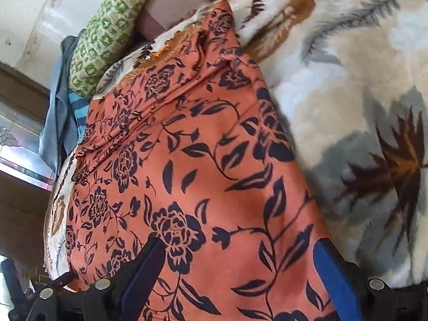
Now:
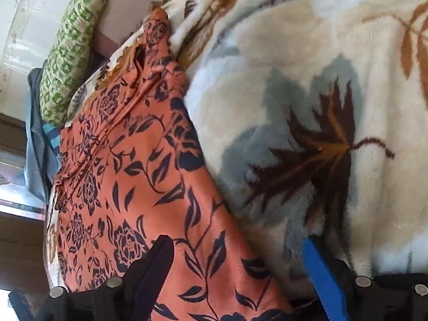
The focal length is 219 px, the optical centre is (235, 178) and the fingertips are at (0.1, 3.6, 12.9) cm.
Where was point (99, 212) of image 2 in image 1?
[134, 190]
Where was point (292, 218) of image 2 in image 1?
[374, 219]
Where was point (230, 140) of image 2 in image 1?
[335, 140]
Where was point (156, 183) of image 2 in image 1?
[226, 168]
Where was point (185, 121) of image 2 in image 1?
[275, 112]
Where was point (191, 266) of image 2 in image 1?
[264, 257]
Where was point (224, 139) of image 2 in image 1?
[329, 138]
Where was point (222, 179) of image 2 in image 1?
[315, 175]
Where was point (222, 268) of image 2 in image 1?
[298, 262]
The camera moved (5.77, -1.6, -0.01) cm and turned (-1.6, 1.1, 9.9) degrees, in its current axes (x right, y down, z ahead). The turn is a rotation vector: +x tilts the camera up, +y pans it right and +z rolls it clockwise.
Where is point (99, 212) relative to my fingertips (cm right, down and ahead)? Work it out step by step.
In image 1: (134, 190)
Lens distortion: too large to triangulate
Depth ≈ 25.5 cm
Right of the camera ≈ -18.7 cm
Down from the camera ≈ 4.7 cm
From the fingertips = (right, down, depth) − fingertips = (-18.7, 4.7, 25.5) − (0.1, 3.6, 12.9) = (-18.8, 1.1, 12.6) cm
Between the fingers? no
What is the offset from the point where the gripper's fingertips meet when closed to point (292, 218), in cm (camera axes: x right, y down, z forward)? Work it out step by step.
In image 1: (374, 219)
Lens distortion: too large to triangulate
Depth ≈ 12.3 cm
Right of the camera = (x − centre x) × depth ÷ focal length = (292 − 235) × 12.3 ÷ 219 = 3.2 cm
Down from the camera = (y − centre y) × depth ÷ focal length = (218 − 178) × 12.3 ÷ 219 = 2.2 cm
From the fingertips = (right, down, depth) − fingertips = (3.2, 2.2, 12.3) − (0.1, 3.6, 12.9) = (3.1, -1.4, -0.6) cm
Between the fingers? maybe
